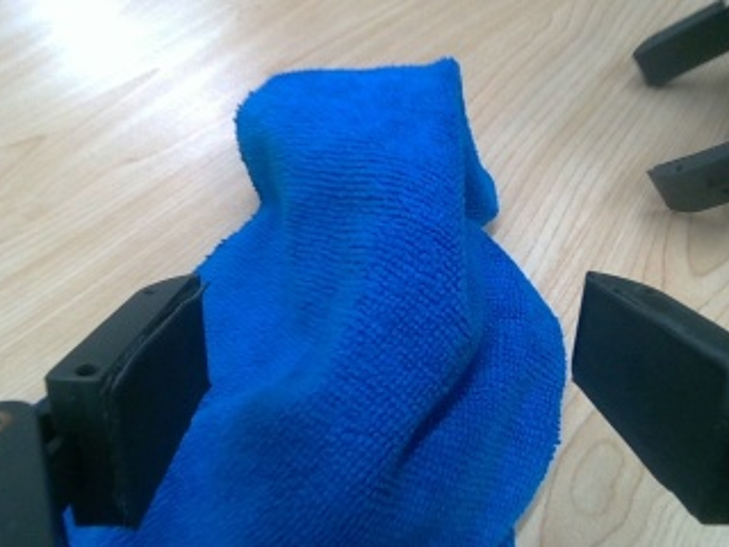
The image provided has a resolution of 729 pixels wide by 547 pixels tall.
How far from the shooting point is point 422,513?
0.373ft

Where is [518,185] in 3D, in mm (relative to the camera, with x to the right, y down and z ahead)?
(68, -39, 222)

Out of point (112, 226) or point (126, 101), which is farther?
point (126, 101)

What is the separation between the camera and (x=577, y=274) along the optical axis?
196 millimetres

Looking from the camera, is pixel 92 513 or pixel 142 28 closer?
pixel 92 513

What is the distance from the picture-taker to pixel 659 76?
0.26 m

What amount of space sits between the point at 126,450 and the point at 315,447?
48mm

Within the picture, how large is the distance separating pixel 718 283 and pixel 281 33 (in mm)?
256

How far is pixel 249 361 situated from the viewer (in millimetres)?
140

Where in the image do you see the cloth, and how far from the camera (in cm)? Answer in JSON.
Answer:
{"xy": [370, 343], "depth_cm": 11.1}

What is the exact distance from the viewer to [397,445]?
0.355 ft

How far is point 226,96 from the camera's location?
257 mm

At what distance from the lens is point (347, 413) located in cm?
10.7

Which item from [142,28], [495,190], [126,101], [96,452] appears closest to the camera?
[96,452]

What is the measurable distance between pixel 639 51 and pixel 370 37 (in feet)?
0.47

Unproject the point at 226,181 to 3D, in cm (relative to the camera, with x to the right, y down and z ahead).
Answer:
(-6.3, -4.2, 22.1)

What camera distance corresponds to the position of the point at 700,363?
7.0 centimetres

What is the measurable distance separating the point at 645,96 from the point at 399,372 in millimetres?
233
